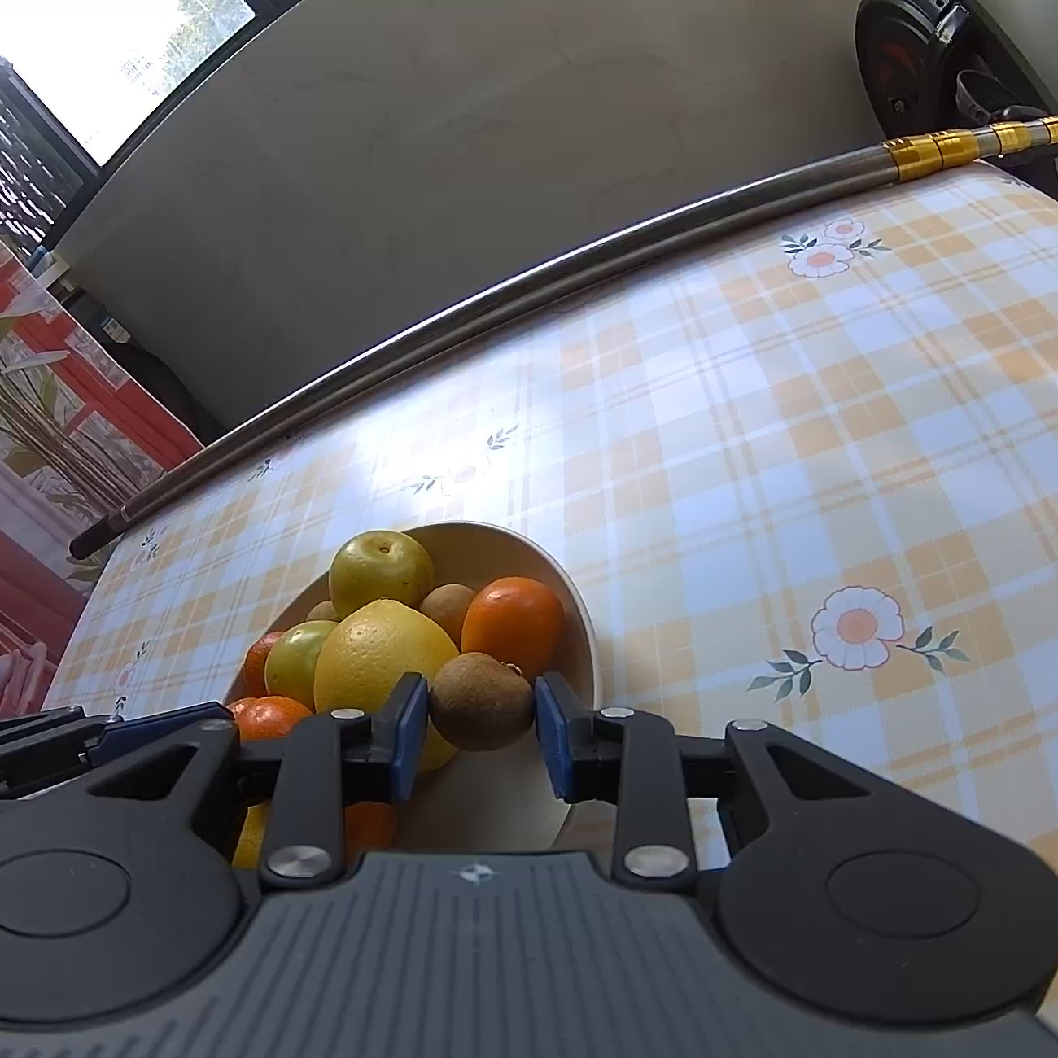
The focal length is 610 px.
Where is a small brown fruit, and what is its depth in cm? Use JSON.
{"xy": [481, 699], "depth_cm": 12.6}
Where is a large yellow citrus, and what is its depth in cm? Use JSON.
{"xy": [383, 651], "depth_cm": 19.2}
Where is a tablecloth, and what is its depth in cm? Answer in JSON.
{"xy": [846, 455], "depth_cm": 20.1}
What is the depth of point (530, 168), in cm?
116.7
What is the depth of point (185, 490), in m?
0.585
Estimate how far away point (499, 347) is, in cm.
40.1
